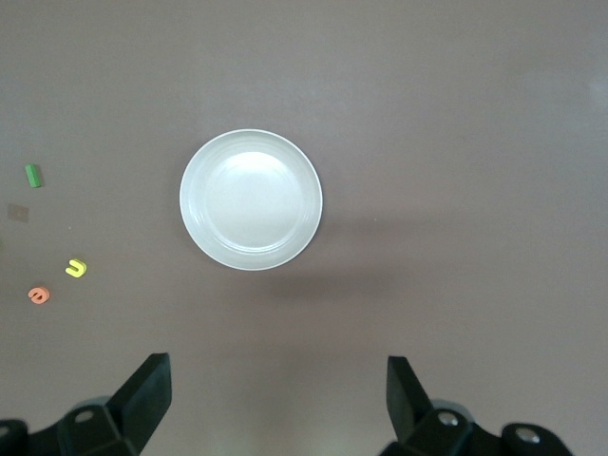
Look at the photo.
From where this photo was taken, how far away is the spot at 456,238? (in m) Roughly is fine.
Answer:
0.54
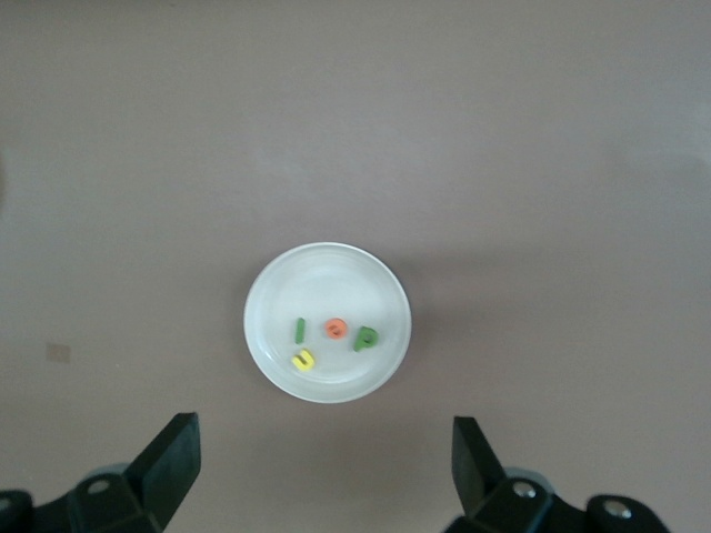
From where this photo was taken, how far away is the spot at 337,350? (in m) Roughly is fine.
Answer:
0.54
